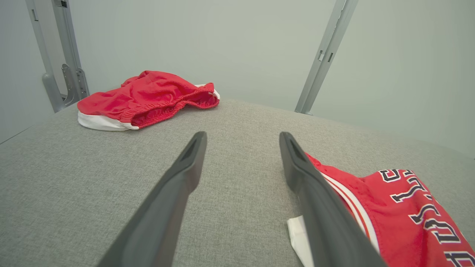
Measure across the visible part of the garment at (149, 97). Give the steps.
Physical size: about 20.3 cm
Endpoints: (78, 119), (193, 84)
Size in the image = sqrt((193 - 78)^2 + (119 - 84)^2) = 120 px
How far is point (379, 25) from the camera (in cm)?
55.9
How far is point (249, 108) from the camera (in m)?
0.416
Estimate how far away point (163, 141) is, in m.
0.272
